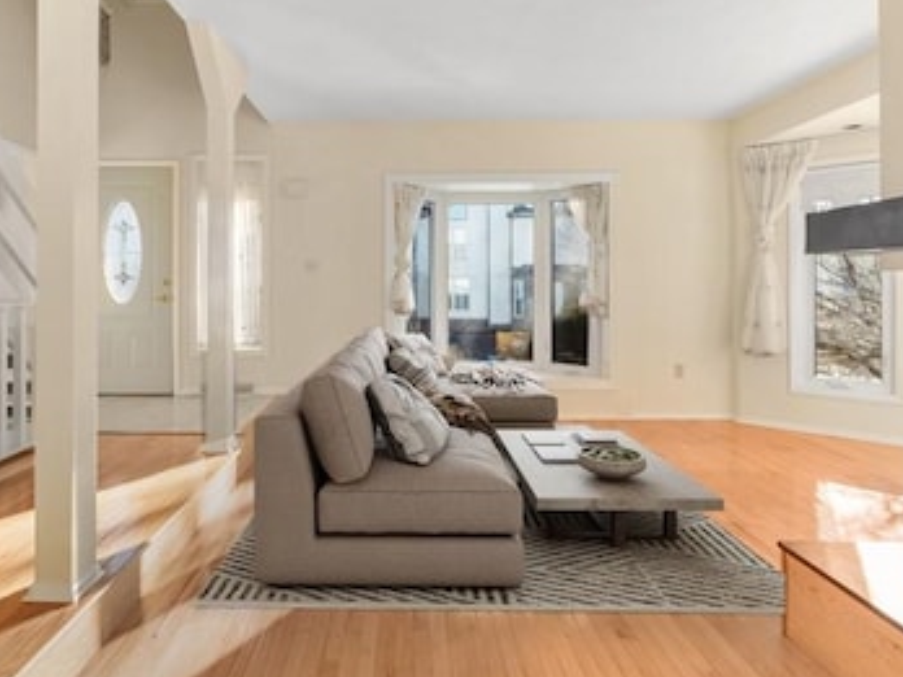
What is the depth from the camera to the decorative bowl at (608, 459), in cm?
281.8
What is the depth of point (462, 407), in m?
3.607
